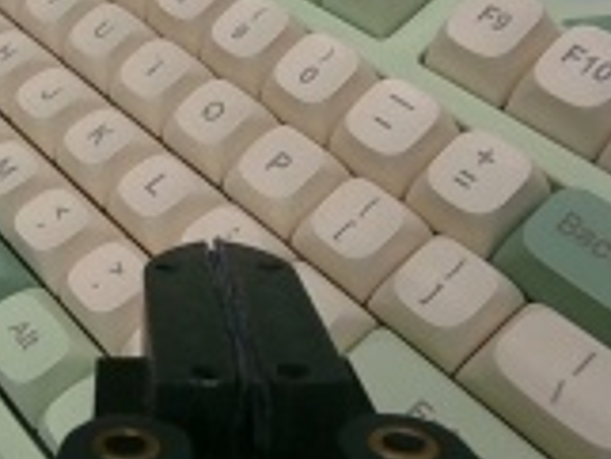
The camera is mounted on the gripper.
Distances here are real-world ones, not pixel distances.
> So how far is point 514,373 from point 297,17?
8.9 cm
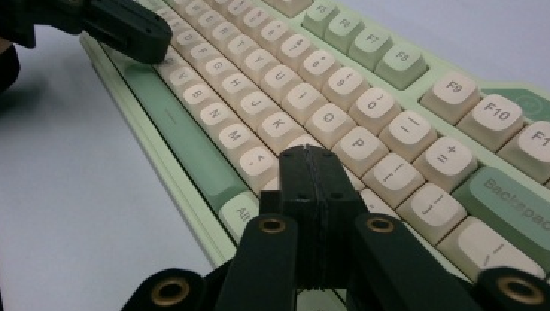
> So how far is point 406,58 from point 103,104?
19.6 cm
